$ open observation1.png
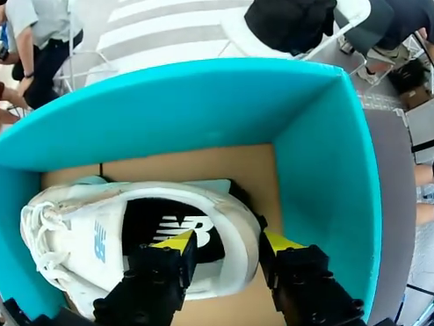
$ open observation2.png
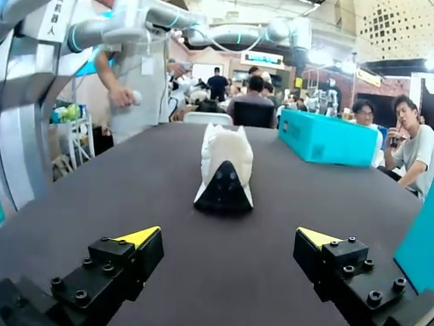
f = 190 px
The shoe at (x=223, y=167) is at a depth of 9.9 inches.
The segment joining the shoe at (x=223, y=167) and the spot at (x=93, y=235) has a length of 8.2 inches.
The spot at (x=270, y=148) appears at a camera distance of 25.3 inches.
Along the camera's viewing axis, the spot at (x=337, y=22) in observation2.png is 150.2 inches out.
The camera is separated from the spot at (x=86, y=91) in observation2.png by 89.5 inches.
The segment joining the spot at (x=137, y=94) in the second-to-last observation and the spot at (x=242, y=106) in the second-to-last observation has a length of 2.4 inches.
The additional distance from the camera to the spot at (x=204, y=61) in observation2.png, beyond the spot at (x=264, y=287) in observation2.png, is 247.5 inches.
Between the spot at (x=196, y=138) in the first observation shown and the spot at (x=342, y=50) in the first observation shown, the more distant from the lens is the spot at (x=342, y=50) in the first observation shown.
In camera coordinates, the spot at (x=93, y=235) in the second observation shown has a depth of 7.9 inches.
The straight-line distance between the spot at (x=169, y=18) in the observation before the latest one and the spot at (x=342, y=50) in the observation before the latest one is 60.4 inches.
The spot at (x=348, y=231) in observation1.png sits 3.2 inches from the camera.
